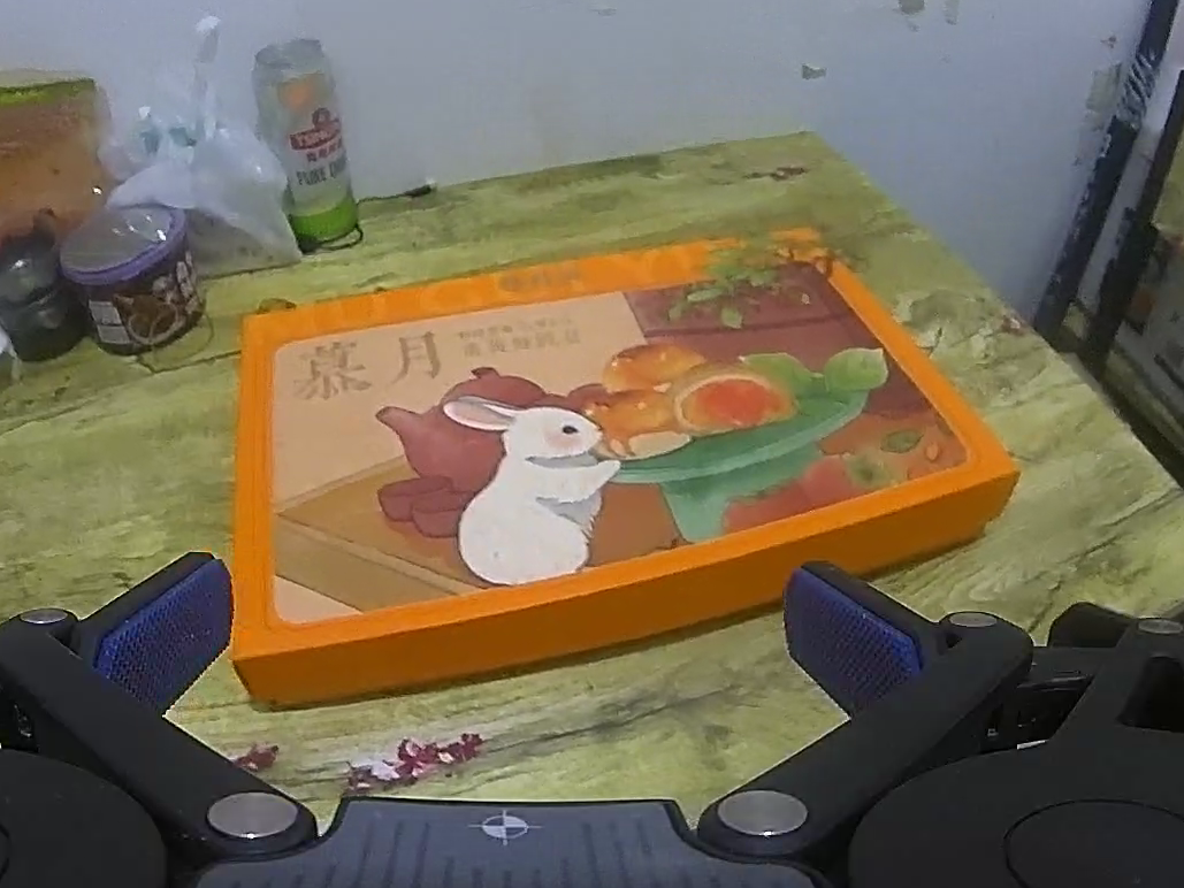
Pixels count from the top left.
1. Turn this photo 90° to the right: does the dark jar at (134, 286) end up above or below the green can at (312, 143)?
above
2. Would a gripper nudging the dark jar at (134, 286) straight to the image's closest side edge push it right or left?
left
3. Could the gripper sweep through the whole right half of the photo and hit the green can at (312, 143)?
no
